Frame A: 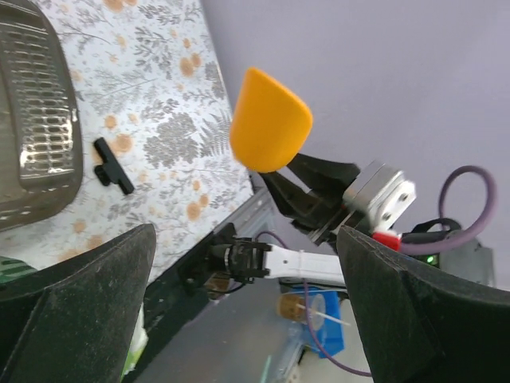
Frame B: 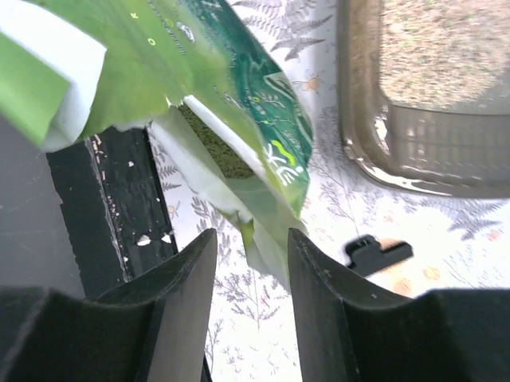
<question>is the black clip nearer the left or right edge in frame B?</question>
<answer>Right.</answer>
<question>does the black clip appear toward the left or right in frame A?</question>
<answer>Left.</answer>
